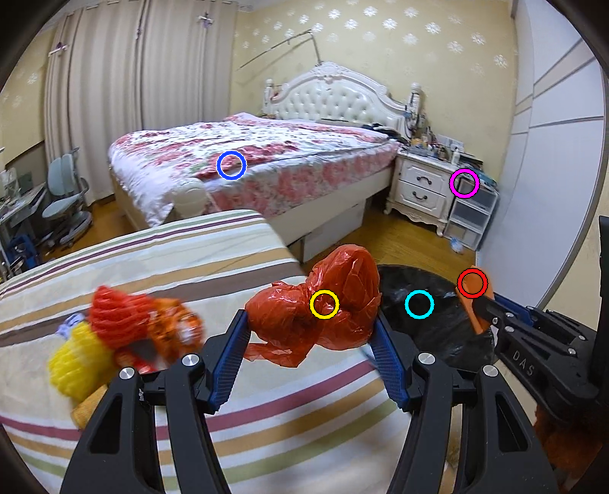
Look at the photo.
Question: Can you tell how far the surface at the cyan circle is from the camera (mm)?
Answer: Looks like 394mm.

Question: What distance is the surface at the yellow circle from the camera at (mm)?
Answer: Somewhere near 104mm.

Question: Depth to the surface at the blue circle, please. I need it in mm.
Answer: About 640mm from the camera.

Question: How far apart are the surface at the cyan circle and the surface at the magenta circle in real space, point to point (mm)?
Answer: roughly 1537mm

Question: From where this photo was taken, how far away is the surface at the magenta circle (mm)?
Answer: Roughly 1404mm from the viewpoint.

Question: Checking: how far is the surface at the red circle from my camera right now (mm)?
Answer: 168mm.

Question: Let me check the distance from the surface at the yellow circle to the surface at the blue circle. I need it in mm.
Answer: Approximately 656mm.

